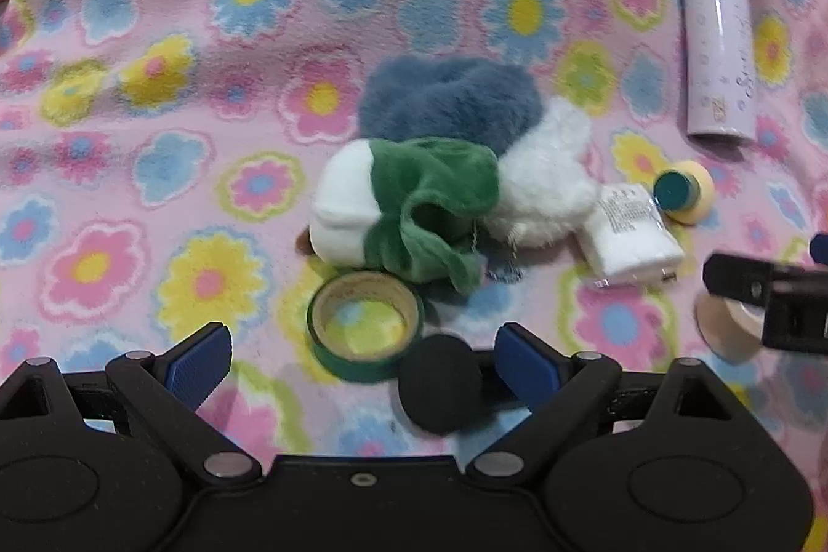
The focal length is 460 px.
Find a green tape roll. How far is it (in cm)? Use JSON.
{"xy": [373, 360], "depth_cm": 16.7}
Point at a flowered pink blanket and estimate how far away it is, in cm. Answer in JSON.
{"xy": [92, 175], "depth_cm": 24.5}
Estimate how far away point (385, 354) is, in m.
0.168
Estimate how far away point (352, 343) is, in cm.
18.8
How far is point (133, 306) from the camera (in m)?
0.192
